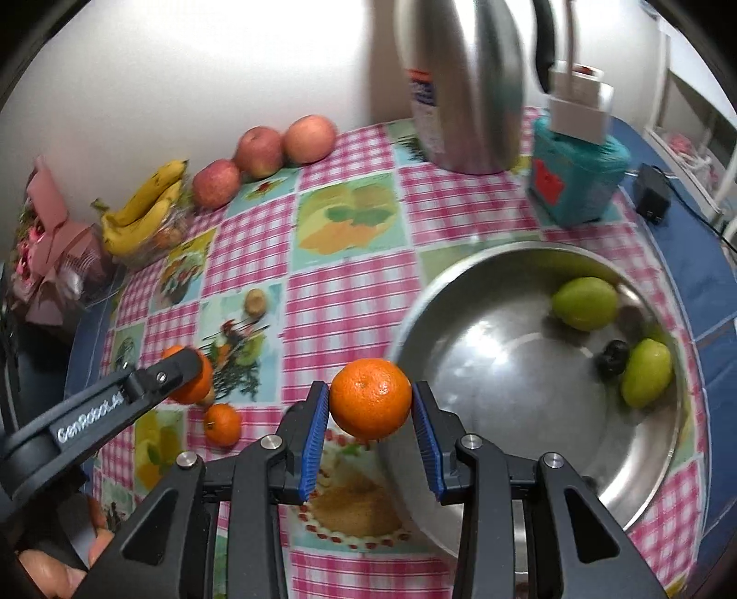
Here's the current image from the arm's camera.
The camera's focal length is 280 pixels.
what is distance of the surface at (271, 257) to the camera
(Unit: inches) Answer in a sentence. In camera coordinates, the surface at (271, 257) has a depth of 11 inches.
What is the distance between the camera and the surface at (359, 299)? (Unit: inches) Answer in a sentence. From the viewpoint of this photo, the surface at (359, 299) is 9 inches away.
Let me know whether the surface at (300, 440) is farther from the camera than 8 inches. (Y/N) N
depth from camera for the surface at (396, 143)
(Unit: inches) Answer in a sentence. From the look of it, the surface at (396, 143) is 12 inches from the camera.
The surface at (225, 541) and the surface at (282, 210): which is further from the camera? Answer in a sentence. Of the pair the surface at (225, 541) and the surface at (282, 210), the one farther out is the surface at (282, 210).
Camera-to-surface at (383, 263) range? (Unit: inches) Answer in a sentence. Measured from the camera, the surface at (383, 263) is 10 inches away.
